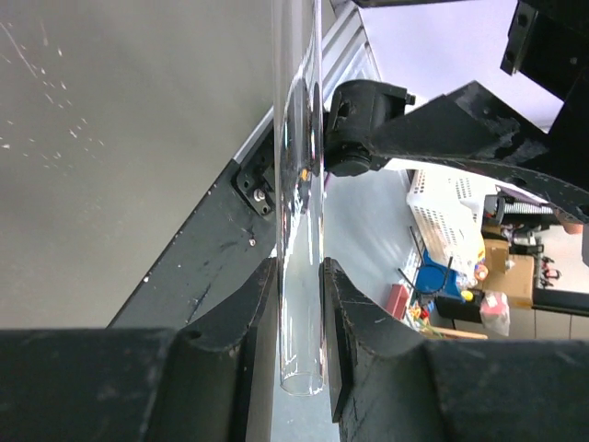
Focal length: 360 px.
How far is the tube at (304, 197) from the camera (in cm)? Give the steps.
True size ≈ 1.6 cm
Opposite edges: (276, 198), (322, 197)
Apparent size = √((322 - 276)² + (198 - 197)²) = 46 px
Depth = focal length × true size / apparent size = 360 × 1.6 / 46 = 12.5 cm
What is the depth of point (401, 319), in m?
0.721
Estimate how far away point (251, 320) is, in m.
0.086
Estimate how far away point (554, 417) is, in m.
0.029
